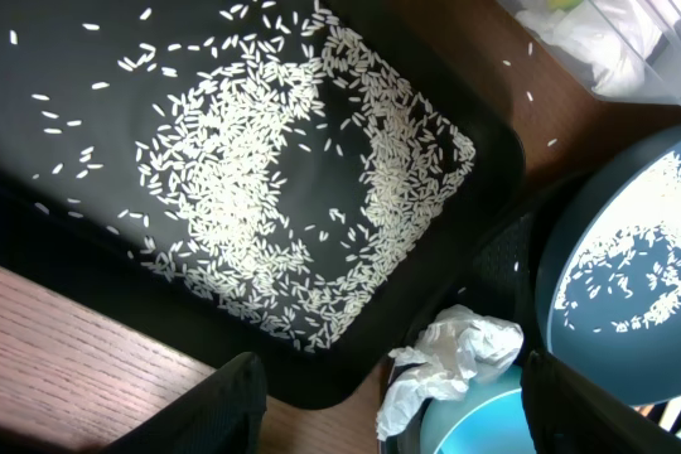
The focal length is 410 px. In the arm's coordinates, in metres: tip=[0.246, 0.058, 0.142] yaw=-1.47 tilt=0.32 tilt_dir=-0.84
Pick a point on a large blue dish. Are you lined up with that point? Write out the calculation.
Large blue dish: at (653, 363)
Spot straight below the gripper: (326, 220)
Gap right in the picture ≈ 0.234 m
Gap up in the picture ≈ -0.117 m
Picture right, in the arm's axes = (cos(yaw), sin(yaw)) = (cos(-1.47), sin(-1.47)) = (0.101, -0.995)
Picture up, in the arm's axes = (-sin(yaw), cos(yaw)) = (0.995, 0.101)
Move = gap right · picture right + gap up · picture up = 0.234 · (0.101, -0.995) + (-0.117) · (0.995, 0.101) = (-0.093, -0.245) m
Goal = tip + move = (0.246, 0.058) + (-0.093, -0.245) = (0.153, -0.187) m
Distance to move = √((-0.093)² + (-0.245)²) = 0.262 m
Lined up (within 0.02 m)? 0.262 ≥ 0.02, so no
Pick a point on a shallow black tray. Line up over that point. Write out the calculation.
Shallow black tray: at (59, 251)
Spot straight below the gripper: (326, 220)
Gap right in the picture ≈ -0.128 m
Gap up in the picture ≈ -0.006 m
Picture right, in the arm's axes = (cos(yaw), sin(yaw)) = (cos(-1.47), sin(-1.47)) = (0.101, -0.995)
Picture up, in the arm's axes = (-sin(yaw), cos(yaw)) = (0.995, 0.101)
Move = gap right · picture right + gap up · picture up = -0.128 · (0.101, -0.995) + (-0.006) · (0.995, 0.101) = (-0.019, 0.127) m
Goal = tip + move = (0.246, 0.058) + (-0.019, 0.127) = (0.227, 0.185) m
Distance to move = √((-0.019)² + 0.127²) = 0.128 m
Lined up before the move (within 0.02 m)? 0.128 ≥ 0.02, so no
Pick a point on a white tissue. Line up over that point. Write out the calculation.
White tissue: at (465, 348)
Spot straight below the gripper: (326, 220)
Gap right in the picture ≈ 0.076 m
Gap up in the picture ≈ -0.074 m
Picture right, in the arm's axes = (cos(yaw), sin(yaw)) = (cos(-1.47), sin(-1.47)) = (0.101, -0.995)
Picture up, in the arm's axes = (-sin(yaw), cos(yaw)) = (0.995, 0.101)
Move = gap right · picture right + gap up · picture up = 0.076 · (0.101, -0.995) + (-0.074) · (0.995, 0.101) = (-0.066, -0.083) m
Goal = tip + move = (0.246, 0.058) + (-0.066, -0.083) = (0.180, -0.025) m
Distance to move = √((-0.066)² + (-0.083)²) = 0.106 m
Lined up before the move (within 0.02 m)? 0.106 ≥ 0.02, so no
